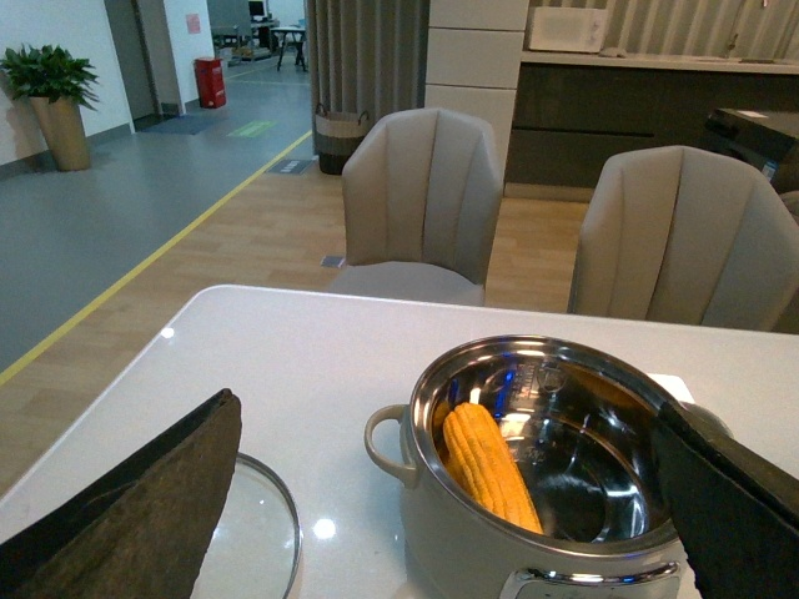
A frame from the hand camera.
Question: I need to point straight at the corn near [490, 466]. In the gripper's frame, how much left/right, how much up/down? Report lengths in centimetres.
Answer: 6.4 cm to the right / 23.9 cm down

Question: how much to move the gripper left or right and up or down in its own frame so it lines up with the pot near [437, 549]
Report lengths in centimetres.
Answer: 2.0 cm to the right / 27.6 cm down

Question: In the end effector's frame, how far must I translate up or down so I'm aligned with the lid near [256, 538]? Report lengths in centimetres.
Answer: 33.7 cm down

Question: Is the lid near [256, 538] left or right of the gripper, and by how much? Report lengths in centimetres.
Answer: 13.8 cm to the left

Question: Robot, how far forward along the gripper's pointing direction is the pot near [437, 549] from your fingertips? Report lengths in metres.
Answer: 0.155 m

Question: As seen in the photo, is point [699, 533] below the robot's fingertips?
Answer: yes

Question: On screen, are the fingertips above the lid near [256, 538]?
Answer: yes

